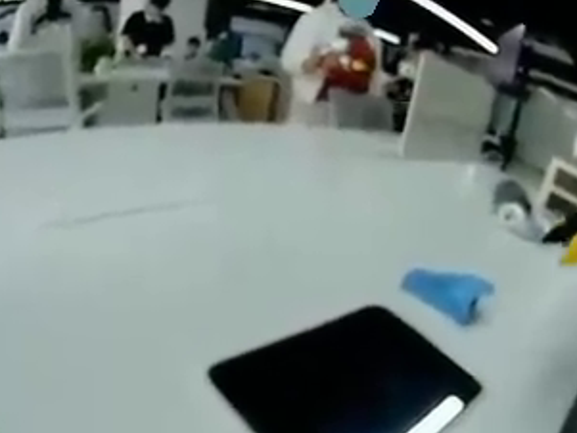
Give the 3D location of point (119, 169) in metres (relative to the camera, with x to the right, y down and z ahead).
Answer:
(-0.326, -0.101, 0.750)

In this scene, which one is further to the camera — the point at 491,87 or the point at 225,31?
the point at 225,31

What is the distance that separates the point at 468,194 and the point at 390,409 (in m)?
0.960

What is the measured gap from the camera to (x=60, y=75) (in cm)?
155.9

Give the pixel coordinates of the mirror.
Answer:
[344,395]

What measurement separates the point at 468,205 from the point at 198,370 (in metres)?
0.894

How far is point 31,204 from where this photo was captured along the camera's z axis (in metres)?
0.554

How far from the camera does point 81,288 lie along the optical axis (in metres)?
0.381

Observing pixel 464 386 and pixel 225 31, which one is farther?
pixel 225 31

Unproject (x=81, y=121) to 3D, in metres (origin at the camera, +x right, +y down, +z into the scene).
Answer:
(-0.934, -0.478, 1.686)

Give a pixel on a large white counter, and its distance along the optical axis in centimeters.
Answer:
(83, 326), 32.9 centimeters

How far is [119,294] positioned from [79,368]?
0.114 m

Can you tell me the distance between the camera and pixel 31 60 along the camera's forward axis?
1491mm

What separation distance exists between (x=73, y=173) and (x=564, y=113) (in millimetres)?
5743

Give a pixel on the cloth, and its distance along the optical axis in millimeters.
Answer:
(451, 294), 477 millimeters

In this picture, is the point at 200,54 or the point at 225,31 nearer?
the point at 200,54

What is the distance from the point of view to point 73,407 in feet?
0.803

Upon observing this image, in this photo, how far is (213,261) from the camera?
48.4cm

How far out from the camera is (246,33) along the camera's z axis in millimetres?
4680

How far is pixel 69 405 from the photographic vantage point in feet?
0.807
